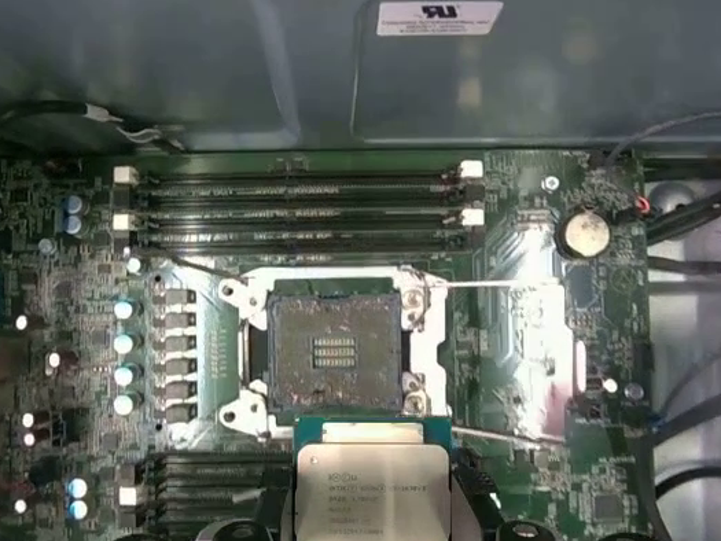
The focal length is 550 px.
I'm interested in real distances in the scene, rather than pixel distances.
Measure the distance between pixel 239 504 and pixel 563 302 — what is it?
0.170 metres

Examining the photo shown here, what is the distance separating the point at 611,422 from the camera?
9.76 inches

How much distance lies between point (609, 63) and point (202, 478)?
22.4cm

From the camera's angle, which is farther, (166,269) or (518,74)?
(166,269)

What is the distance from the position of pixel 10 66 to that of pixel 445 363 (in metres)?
0.197

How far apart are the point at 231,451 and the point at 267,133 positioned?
0.461 ft

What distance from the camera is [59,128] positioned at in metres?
0.210

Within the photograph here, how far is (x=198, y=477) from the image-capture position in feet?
0.776

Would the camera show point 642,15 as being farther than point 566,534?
No

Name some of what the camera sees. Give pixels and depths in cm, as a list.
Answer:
- cpu [371,508]: 15.1 cm
- bare socket [333,349]: 24.0 cm

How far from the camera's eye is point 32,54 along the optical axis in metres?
0.151

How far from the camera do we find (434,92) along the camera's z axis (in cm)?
19.1

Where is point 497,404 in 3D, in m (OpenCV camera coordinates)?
(0.062, 0.060, 0.246)

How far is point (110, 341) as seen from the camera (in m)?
0.240

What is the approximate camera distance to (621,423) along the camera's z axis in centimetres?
24.8

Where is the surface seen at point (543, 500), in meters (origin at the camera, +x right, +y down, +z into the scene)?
(0.082, 0.104, 0.244)

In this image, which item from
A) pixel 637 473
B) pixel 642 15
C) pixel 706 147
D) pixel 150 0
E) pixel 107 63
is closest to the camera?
pixel 150 0

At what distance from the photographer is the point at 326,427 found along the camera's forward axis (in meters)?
0.153
